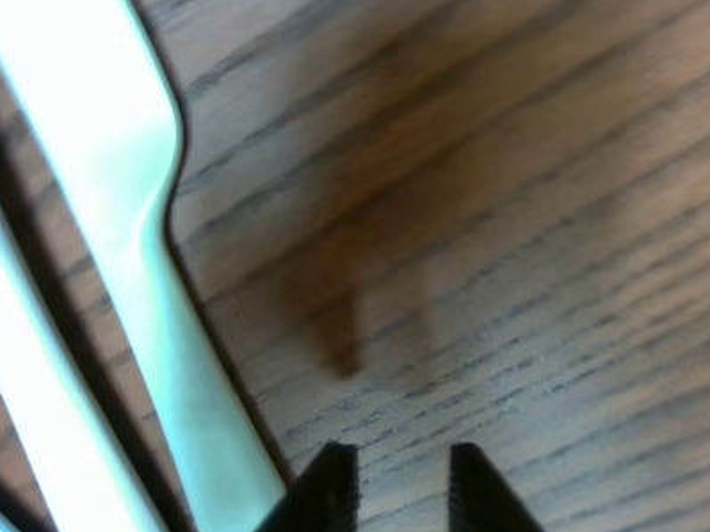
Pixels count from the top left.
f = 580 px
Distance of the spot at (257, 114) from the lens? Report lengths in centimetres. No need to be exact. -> roughly 9 cm
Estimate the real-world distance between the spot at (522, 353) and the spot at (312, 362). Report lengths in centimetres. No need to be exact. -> roughly 4 cm
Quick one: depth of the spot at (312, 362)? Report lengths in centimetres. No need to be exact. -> roughly 11 cm
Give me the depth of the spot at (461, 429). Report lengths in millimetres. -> roughly 112 mm
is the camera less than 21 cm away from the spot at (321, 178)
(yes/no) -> yes
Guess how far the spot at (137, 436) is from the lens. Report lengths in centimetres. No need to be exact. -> roughly 11 cm
